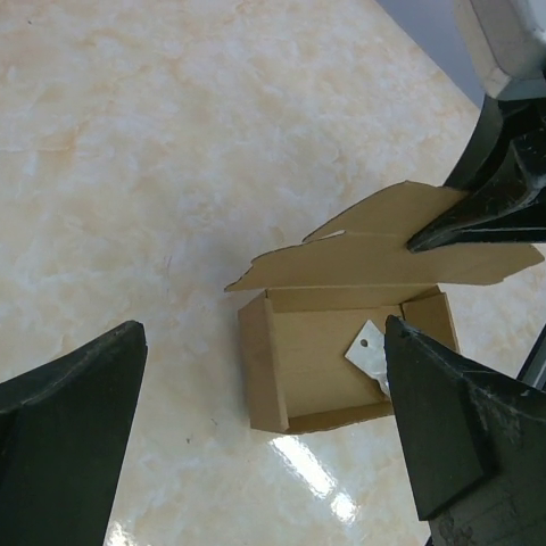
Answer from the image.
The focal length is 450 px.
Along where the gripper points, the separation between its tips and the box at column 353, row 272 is 4.5in.
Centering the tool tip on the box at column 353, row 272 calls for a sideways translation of 2.4in to the right.
